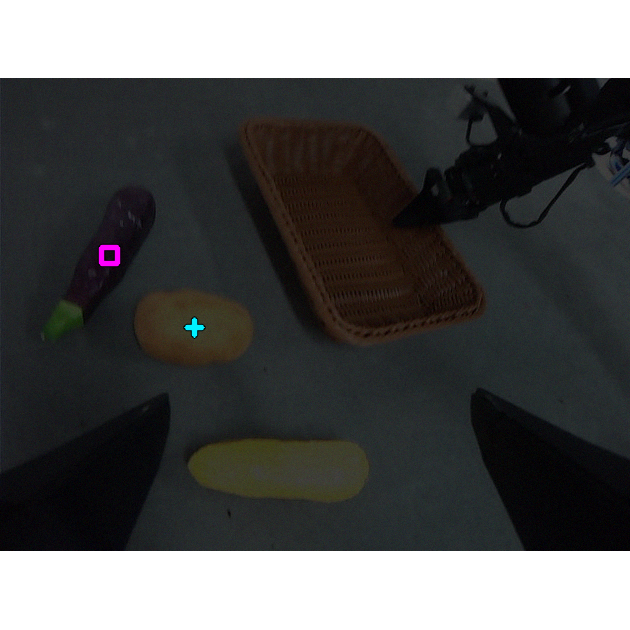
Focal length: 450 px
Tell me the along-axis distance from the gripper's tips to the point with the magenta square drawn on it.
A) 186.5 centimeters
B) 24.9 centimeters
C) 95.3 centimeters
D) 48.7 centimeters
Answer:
B)
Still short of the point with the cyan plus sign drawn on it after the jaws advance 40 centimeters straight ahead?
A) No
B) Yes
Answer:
A)
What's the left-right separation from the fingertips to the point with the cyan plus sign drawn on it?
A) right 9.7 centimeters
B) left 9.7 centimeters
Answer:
B)
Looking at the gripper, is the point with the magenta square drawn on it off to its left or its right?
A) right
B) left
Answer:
B)
